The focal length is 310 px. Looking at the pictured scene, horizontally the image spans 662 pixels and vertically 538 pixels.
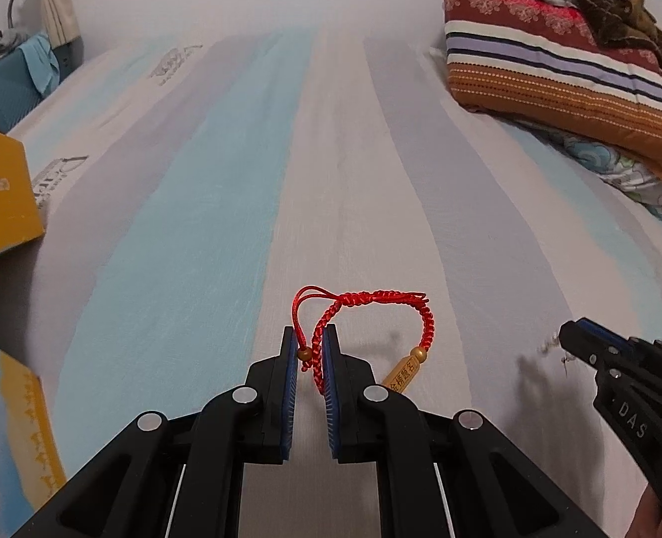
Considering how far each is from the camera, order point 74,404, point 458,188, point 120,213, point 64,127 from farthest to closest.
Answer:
point 64,127 → point 458,188 → point 120,213 → point 74,404

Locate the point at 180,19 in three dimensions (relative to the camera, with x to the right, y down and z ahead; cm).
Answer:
(-48.3, -83.8, 67.0)

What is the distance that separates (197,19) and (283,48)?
376mm

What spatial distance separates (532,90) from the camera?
467 millimetres

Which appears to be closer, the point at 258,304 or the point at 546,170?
the point at 258,304

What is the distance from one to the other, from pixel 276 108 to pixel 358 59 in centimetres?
37.8

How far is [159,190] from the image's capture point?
294 mm

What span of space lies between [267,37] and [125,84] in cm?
44.8

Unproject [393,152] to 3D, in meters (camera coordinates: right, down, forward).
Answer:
(0.086, -0.157, 0.389)

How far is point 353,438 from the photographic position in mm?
65

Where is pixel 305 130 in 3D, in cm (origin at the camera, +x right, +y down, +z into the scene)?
(-3.4, -19.8, 40.6)

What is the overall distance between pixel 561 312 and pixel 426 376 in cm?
17.2

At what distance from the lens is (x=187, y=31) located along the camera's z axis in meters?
0.712

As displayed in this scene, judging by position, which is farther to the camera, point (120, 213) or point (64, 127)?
point (64, 127)

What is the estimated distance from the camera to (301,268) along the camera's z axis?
241mm

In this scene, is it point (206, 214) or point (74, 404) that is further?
point (206, 214)

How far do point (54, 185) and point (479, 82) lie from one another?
814 millimetres

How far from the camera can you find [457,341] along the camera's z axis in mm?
211

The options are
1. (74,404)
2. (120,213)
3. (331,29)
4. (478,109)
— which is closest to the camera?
(74,404)

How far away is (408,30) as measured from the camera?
2.508 ft

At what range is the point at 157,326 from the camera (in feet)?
0.632

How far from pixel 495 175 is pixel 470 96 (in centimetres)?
30.1

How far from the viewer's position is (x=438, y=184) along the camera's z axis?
35.0 cm
